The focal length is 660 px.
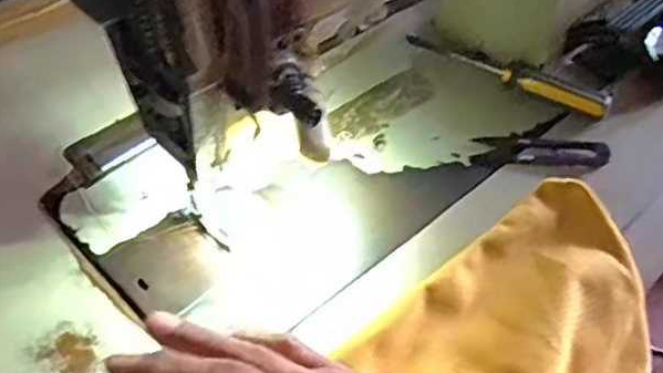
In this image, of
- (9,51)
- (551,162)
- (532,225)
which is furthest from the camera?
(9,51)

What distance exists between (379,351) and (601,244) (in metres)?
0.171

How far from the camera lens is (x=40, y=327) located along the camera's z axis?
39.2cm

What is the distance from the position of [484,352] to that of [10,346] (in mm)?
263

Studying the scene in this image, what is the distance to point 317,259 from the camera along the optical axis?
0.428 metres

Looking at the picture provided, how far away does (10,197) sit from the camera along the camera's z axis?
0.457m

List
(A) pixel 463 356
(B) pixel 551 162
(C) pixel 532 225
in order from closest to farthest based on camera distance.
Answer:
1. (A) pixel 463 356
2. (C) pixel 532 225
3. (B) pixel 551 162

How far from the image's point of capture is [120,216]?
1.448 ft

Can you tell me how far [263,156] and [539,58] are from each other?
23.2cm

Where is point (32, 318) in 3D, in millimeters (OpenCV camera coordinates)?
(-167, 75, 398)

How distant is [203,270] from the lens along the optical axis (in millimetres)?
413

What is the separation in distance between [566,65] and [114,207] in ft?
1.184

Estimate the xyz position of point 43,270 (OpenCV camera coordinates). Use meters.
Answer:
(-0.169, 0.051, 0.420)

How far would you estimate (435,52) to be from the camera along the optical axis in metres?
0.543

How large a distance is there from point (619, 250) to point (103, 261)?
322 millimetres

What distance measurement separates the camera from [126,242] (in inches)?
16.85

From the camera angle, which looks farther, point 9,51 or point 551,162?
point 9,51

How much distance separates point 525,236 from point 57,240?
290mm

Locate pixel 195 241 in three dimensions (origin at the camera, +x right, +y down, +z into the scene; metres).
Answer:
(-0.083, 0.035, 0.424)

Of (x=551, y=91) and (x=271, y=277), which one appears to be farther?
(x=551, y=91)

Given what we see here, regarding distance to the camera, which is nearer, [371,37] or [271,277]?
[271,277]

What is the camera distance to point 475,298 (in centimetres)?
38.2

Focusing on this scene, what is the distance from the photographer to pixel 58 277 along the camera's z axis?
414 millimetres
